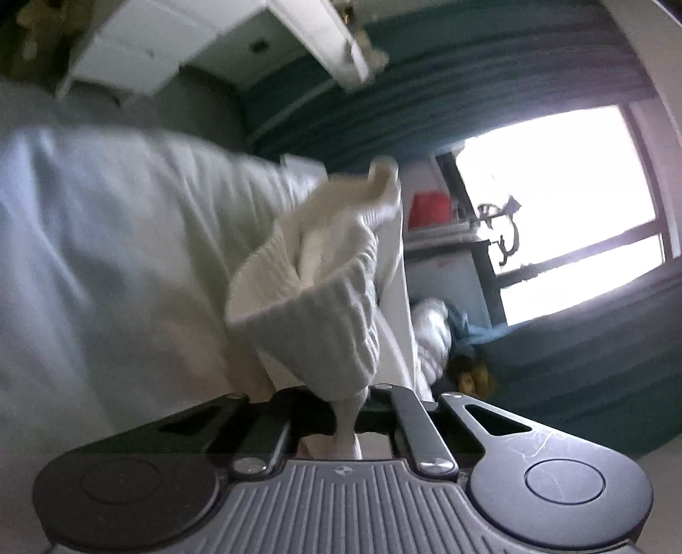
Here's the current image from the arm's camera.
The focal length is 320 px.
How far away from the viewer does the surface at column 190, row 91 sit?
The surface at column 190, row 91 has a depth from the camera of 1.22 metres.
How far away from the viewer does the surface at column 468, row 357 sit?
The surface at column 468, row 357 has a depth from the camera of 1.33 metres.
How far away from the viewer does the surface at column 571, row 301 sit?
The surface at column 571, row 301 has a depth from the camera of 1.52 metres.
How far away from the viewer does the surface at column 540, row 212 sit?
The surface at column 540, row 212 has a depth from the camera of 1.54 metres.
